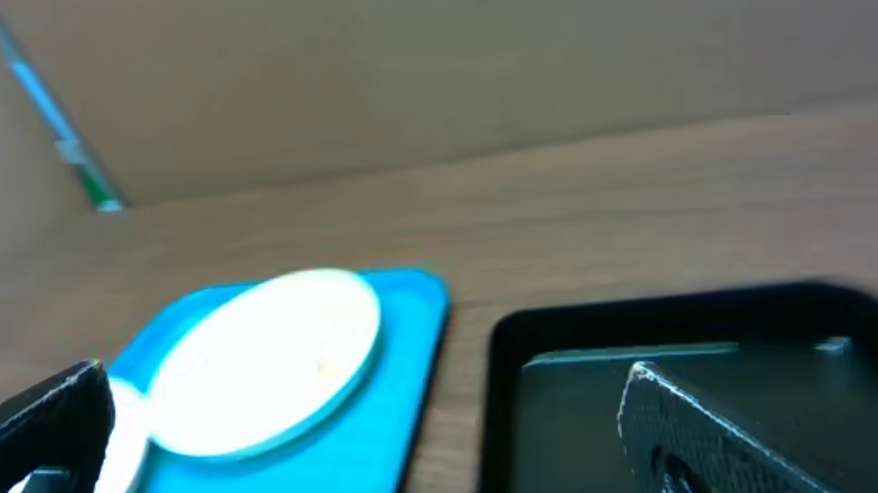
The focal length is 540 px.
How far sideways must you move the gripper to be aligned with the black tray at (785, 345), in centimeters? Relative to the jaws, the side-to-side position of the black tray at (785, 345) is 21.8cm right.
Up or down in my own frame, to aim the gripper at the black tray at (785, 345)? For pointing at the black tray at (785, 345), the required vertical shift in the tool frame is down.
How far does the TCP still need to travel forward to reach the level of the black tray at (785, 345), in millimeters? Projected onto the approach axis, the distance from the fingertips to the black tray at (785, 345) comes to 149mm.
